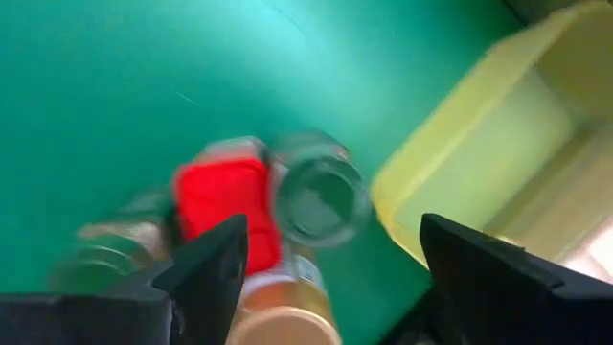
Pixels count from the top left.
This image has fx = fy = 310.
Input: In this image, how far are the gripper's fingertips from the grey-lidded jar located at column 321, row 195? Measure in cm.
Output: 3.9
